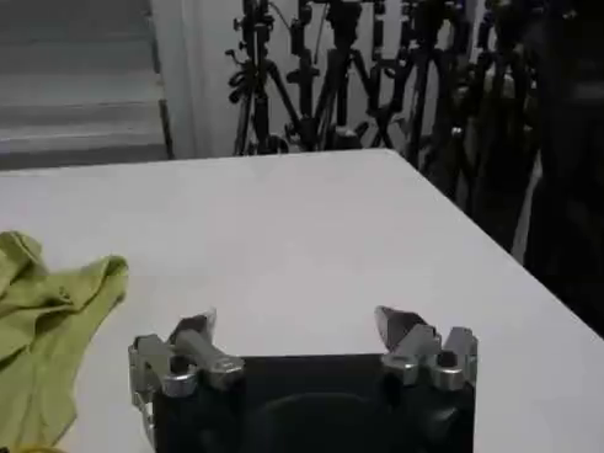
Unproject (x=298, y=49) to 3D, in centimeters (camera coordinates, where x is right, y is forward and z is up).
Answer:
(-1.2, 118.9, 51.1)

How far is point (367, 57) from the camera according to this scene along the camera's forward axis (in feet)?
4.929

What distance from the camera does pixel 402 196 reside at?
1.864ft

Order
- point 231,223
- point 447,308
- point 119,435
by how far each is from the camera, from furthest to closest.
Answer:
point 231,223 → point 447,308 → point 119,435

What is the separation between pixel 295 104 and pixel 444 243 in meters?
1.134

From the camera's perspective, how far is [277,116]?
159.3cm

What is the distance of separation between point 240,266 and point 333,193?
0.215 metres

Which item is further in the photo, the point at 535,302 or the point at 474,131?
the point at 474,131

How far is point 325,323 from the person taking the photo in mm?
340

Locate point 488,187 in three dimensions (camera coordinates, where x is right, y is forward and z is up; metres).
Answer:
(0.654, 1.445, 0.135)

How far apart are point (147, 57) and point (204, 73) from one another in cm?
25.5

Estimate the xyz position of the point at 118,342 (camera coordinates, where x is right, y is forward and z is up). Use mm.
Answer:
(-147, 319, -93)

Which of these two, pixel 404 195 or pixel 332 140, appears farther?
pixel 332 140

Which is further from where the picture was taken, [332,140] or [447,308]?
[332,140]

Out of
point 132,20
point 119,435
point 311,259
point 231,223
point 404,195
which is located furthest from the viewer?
point 132,20

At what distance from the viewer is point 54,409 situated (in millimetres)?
258

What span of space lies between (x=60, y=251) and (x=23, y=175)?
1.012 ft

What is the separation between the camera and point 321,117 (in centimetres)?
133.3

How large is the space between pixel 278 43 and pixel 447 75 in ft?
2.150

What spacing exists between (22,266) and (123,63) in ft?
4.021

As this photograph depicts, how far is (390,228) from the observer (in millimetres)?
487

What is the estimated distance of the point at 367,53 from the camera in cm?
151.0

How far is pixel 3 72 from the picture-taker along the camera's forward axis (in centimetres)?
132.6
